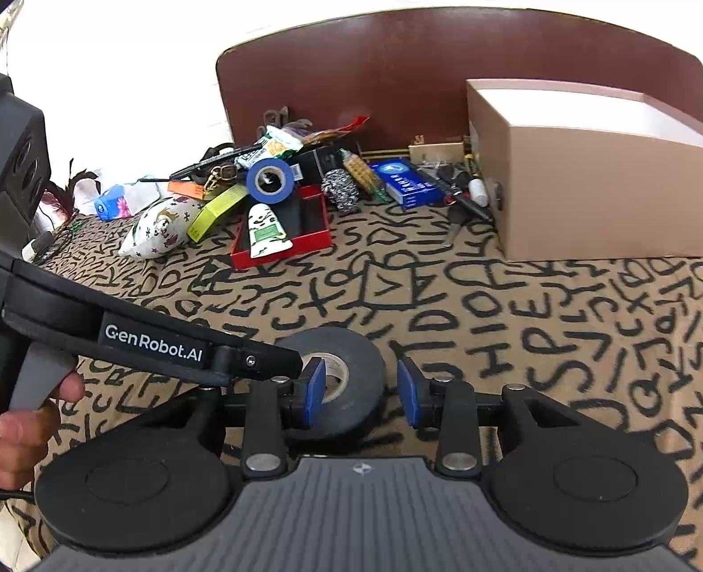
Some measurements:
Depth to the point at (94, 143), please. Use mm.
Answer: 585 mm
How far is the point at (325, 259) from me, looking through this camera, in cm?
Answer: 30.2 cm
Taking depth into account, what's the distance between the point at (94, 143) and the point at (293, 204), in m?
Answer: 0.660 m
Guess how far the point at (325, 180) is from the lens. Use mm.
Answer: 370 mm
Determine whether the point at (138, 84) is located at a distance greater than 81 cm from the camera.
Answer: Nope
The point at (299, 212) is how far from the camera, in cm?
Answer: 36.4 cm
